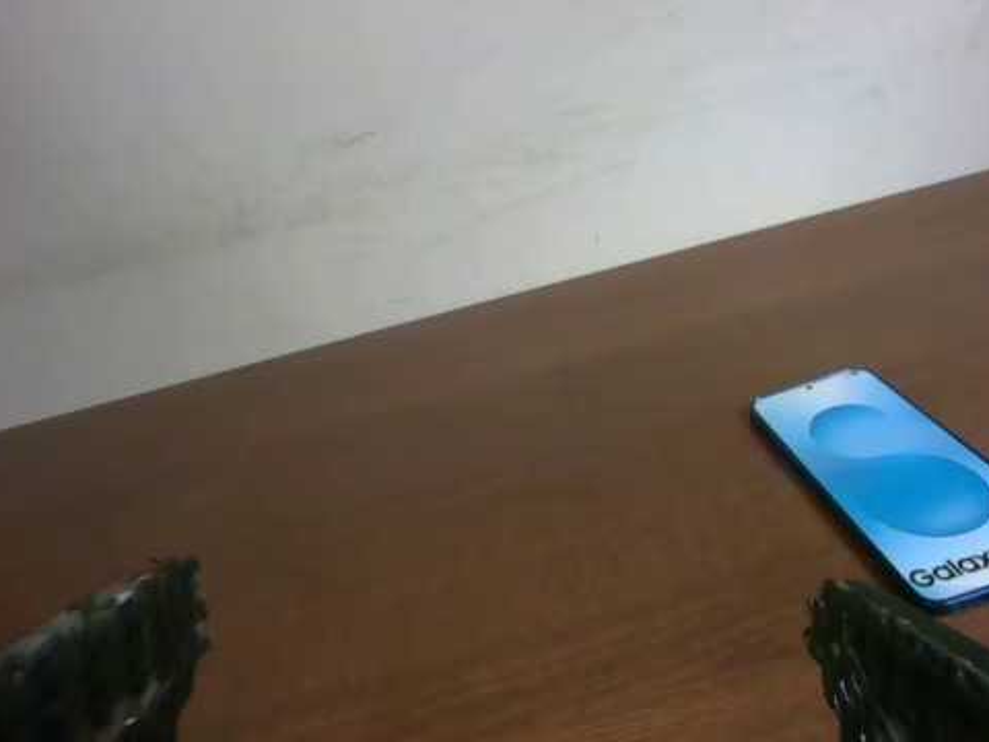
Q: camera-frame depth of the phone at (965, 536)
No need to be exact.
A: The picture puts the phone at (965, 536) at a depth of 28 cm.
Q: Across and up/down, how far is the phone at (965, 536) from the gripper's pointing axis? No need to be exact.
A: In the gripper frame, pointing the fingers straight at the phone at (965, 536) calls for a shift of 19 cm right and 12 cm down.
